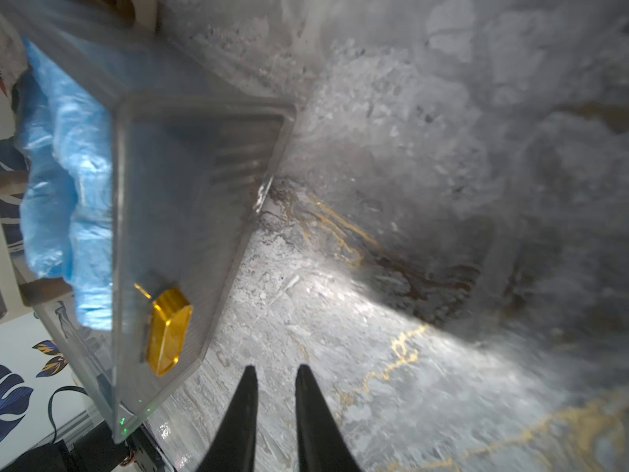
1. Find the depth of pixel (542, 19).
Roughly 7.0cm.
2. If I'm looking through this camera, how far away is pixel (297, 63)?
Its depth is about 10.0cm.
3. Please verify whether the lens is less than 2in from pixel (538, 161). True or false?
false
